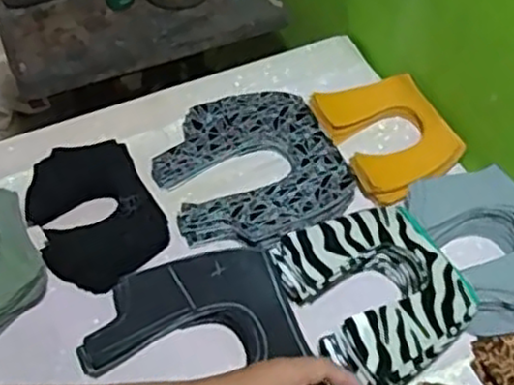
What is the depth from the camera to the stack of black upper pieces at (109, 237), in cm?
73.8
